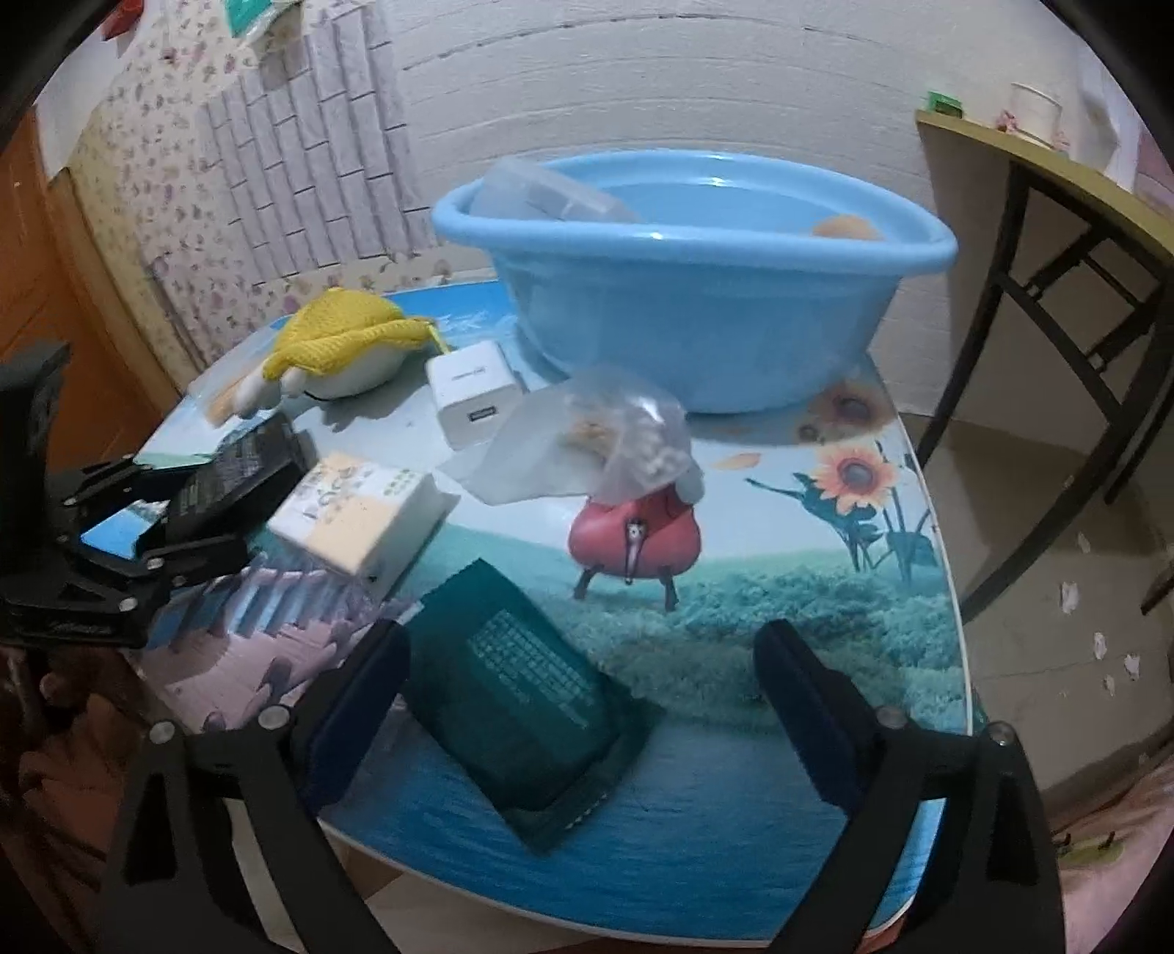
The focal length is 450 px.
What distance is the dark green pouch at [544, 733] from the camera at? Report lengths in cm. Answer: 10.7cm
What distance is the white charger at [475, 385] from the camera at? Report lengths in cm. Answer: 18.4cm
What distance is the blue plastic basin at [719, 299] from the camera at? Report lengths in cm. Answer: 12.6cm
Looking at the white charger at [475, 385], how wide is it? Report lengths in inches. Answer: 1.4in
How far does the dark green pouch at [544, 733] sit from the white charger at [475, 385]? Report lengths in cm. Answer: 13.8cm
